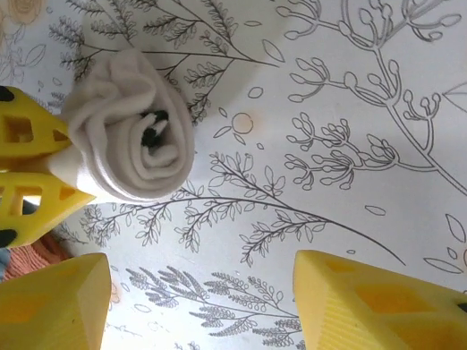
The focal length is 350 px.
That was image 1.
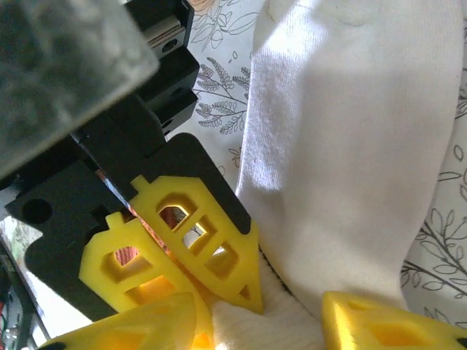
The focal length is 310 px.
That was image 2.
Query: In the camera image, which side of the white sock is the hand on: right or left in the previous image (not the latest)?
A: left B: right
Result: B
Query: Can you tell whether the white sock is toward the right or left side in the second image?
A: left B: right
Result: B
